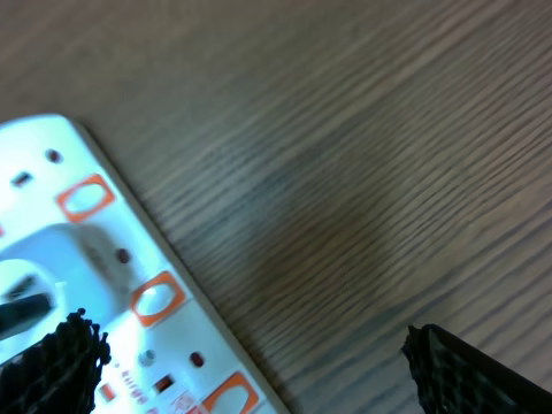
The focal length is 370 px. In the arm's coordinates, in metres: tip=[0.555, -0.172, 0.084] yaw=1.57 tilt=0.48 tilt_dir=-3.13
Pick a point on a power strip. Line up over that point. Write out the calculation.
Power strip: at (43, 208)
Spot straight below the gripper: (265, 284)
Gap right in the image: about -0.098 m
Gap up in the image: about 0.036 m
Image right, in the arm's axes = (cos(yaw), sin(yaw)) = (cos(1.57), sin(1.57)) = (0.001, 1.000)
Image up, in the arm's axes = (-sin(yaw), cos(yaw)) = (-1.000, 0.001)
Move = gap right * image right + gap up * image up = -0.098 * (0.001, 1.000) + 0.036 * (-1.000, 0.001) = (-0.036, -0.098) m
Goal = tip + move = (0.555, -0.172) + (-0.036, -0.098) = (0.519, -0.270) m
Length of the move = sqrt((-0.036)^2 + (-0.098)^2) = 0.104 m
Lined up before the move (within 0.02 m)? 0.104 >= 0.02, so no
